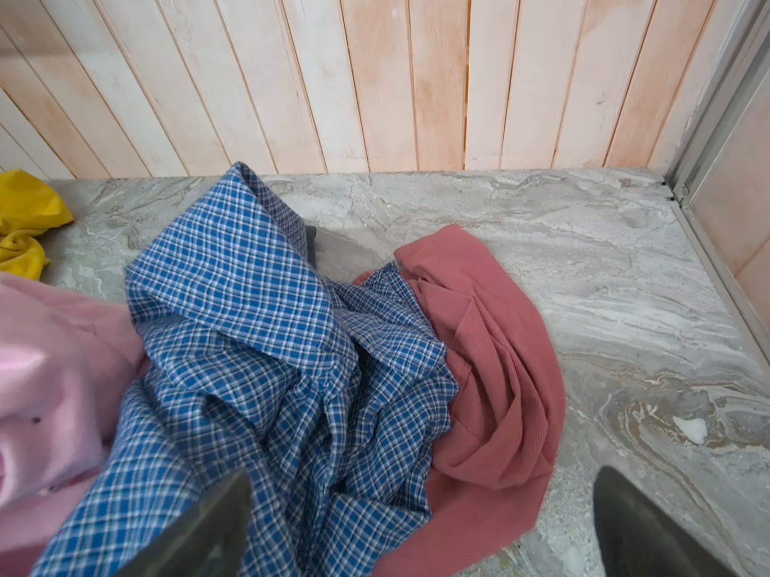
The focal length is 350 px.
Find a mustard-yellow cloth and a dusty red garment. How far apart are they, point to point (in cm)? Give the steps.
Mustard-yellow cloth: pixel (17, 207), depth ≈ 41.9 cm
Dusty red garment: pixel (495, 456), depth ≈ 21.4 cm
Offset in the image plane ≈ 56.0 cm
Depth offset = 41.9 - 21.4 = 20.5 cm
Total distance = √(offset in the image plane² + depth offset²) = √(56.0² + 20.5²) = 59.6 cm
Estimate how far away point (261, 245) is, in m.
0.182
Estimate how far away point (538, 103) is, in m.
0.423
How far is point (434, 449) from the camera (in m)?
0.221
